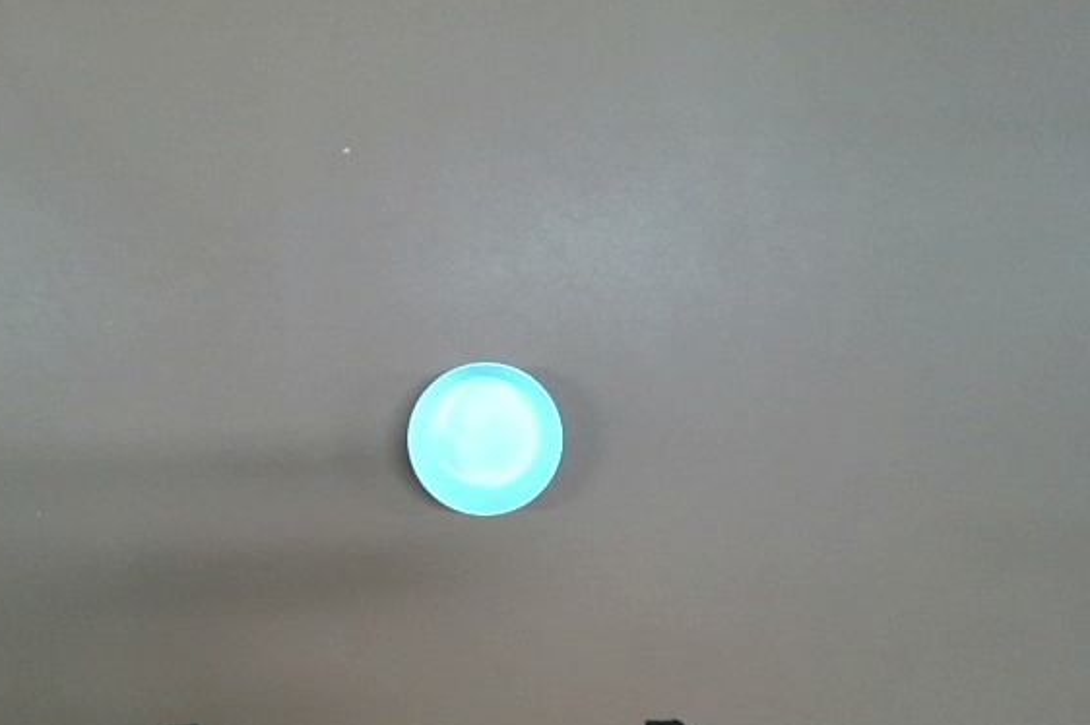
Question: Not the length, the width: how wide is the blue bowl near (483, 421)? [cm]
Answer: About 12.0 cm.

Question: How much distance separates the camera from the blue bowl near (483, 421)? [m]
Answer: About 0.599 m.

